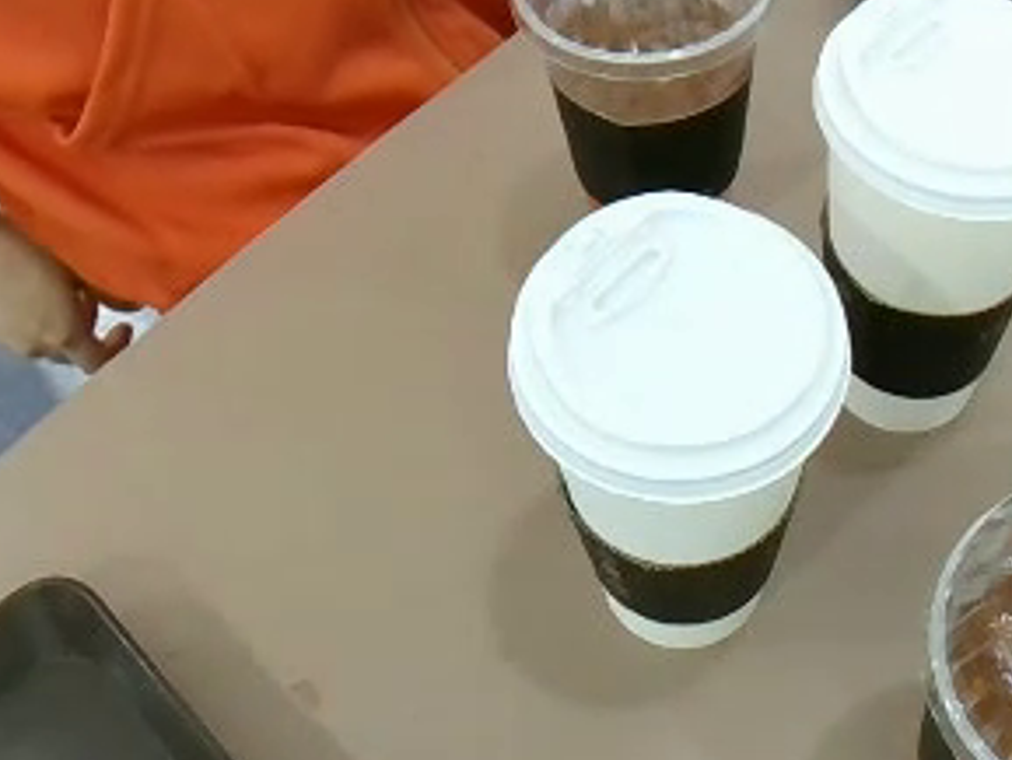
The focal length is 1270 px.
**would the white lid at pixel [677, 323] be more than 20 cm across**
no

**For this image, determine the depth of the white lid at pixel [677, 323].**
323 mm

